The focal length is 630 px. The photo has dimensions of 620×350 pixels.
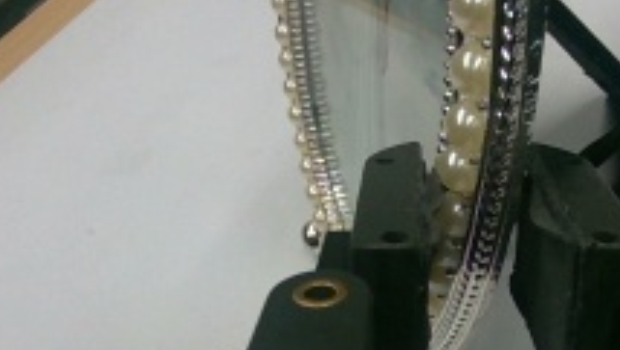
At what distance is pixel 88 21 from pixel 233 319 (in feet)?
0.82

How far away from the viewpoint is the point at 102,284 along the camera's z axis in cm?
24.3

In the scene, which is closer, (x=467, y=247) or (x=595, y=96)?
(x=467, y=247)

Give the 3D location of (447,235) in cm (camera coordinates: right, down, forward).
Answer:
(2.1, 0.9, 9.5)

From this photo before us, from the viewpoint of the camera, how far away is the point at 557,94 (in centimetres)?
21.6

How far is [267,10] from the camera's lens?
331mm

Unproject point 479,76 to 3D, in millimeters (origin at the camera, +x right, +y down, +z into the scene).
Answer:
(23, -14, 85)

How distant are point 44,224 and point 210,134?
0.248 feet

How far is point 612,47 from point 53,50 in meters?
0.30

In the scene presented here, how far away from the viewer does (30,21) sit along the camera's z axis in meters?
0.48

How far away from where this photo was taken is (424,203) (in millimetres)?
96

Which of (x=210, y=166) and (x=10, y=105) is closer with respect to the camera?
(x=210, y=166)

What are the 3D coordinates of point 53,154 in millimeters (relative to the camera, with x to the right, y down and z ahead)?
(-113, -8, 314)

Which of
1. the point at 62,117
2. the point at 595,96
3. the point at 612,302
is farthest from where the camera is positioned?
the point at 62,117

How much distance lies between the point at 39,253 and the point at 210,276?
0.275 feet

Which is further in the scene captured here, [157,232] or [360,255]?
[157,232]

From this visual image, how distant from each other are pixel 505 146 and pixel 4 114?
327mm

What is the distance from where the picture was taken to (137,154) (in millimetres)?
289

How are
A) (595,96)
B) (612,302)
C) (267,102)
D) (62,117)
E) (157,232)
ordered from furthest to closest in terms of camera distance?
(62,117) > (267,102) > (157,232) > (595,96) > (612,302)

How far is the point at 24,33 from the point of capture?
1.546 ft

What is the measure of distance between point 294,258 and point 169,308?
4.5 centimetres

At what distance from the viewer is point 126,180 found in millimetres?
279

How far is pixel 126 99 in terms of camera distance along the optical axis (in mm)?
323
